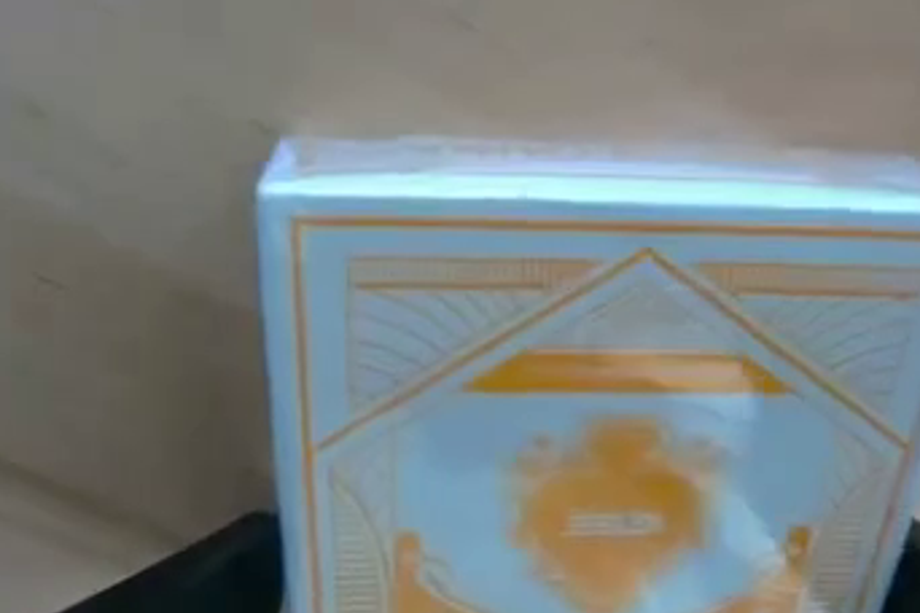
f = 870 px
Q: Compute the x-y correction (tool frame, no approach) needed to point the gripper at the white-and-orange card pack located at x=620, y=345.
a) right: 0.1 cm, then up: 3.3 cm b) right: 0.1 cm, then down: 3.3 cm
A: a) right: 0.1 cm, then up: 3.3 cm
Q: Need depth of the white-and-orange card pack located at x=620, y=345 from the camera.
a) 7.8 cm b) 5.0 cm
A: a) 7.8 cm
